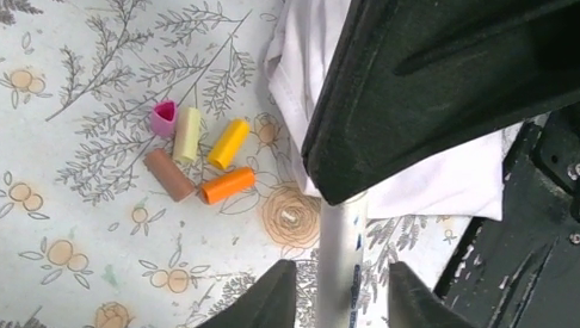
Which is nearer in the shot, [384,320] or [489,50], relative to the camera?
[489,50]

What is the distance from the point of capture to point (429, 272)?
0.337m

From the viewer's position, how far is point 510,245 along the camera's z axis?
0.359 meters

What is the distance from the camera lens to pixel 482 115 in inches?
4.93

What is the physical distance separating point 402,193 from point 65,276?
0.195 m

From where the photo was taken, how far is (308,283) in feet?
1.020

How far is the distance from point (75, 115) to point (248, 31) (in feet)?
0.377

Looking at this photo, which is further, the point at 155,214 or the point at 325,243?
the point at 155,214

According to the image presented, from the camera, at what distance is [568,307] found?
36.1cm

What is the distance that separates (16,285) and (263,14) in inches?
8.32

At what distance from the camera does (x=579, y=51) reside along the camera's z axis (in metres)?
0.120

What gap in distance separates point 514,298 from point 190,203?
0.775 feet

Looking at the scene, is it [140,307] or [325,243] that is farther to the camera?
[140,307]

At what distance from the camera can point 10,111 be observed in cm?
28.6

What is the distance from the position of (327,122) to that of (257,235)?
195mm

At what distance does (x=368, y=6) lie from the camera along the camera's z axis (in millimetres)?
117

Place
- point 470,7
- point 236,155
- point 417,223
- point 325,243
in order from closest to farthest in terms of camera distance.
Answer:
1. point 470,7
2. point 325,243
3. point 236,155
4. point 417,223

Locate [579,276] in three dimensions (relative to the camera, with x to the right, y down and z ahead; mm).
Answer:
(225, 87, 370)

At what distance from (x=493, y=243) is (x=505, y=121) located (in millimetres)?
260

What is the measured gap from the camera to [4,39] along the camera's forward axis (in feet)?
0.965

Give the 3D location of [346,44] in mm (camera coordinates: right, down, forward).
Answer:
(14, -28, 124)

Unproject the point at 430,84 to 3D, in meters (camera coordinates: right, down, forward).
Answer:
(0.034, -0.019, 0.121)

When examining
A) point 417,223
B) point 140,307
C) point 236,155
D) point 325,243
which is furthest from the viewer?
point 417,223
